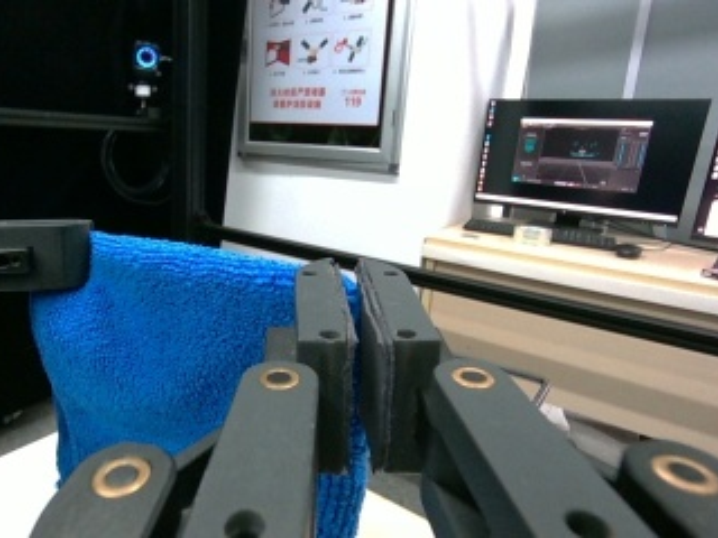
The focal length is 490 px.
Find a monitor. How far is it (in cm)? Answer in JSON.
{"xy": [584, 158], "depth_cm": 153.2}
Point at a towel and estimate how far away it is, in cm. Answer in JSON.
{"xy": [153, 337], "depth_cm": 16.5}
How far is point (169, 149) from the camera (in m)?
1.568
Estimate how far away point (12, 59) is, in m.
1.209
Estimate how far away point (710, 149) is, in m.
1.377
